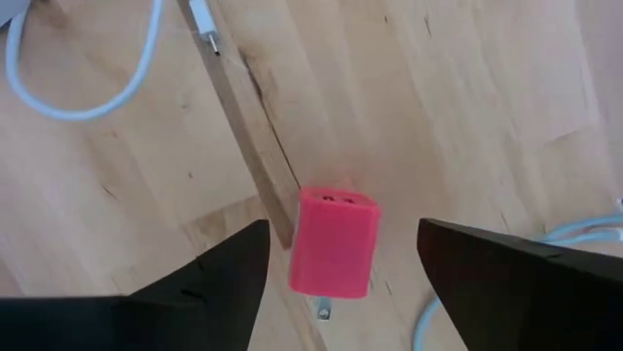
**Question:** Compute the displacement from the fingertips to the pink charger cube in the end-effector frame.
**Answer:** left 2 mm; down 10 mm; forward 8 mm

